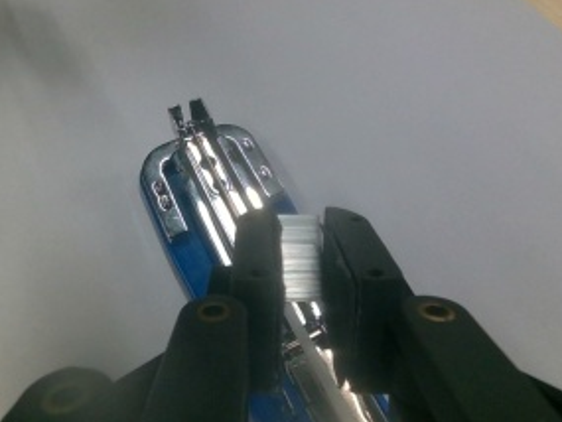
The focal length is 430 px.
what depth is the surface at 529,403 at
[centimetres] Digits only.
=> 5.1
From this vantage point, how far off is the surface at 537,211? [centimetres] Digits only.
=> 20.1
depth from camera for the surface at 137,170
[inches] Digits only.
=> 8.0
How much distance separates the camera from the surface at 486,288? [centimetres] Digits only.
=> 18.1
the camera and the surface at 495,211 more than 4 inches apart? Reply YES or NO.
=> YES
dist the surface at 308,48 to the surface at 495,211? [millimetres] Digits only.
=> 136
